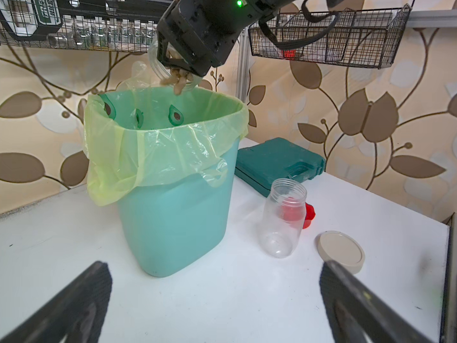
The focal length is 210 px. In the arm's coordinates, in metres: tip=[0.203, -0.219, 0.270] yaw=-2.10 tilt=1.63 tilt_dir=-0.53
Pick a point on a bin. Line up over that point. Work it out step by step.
Bin: pixel (175, 218)
Where the gripper would land: below the picture
Offset right in the picture ≈ -0.052 m
Offset up in the picture ≈ 0.180 m
Picture right, in the arm's axes = (cos(yaw), sin(yaw)) = (cos(-2.10), sin(-2.10)) = (-0.505, -0.863)
Picture up, in the arm's axes = (-sin(yaw), cos(yaw)) = (0.863, -0.505)
Move = offset right · picture right + offset up · picture up = -0.052 · (-0.505, -0.863) + 0.180 · (0.863, -0.505) = (0.182, -0.046) m
Target = tip + move = (0.203, -0.219) + (0.182, -0.046) = (0.385, -0.265) m
Length of the move = √(0.182² + (-0.046)²) = 0.188 m
Already lined up (within 0.02 m)? 0.188 ≥ 0.02, so no
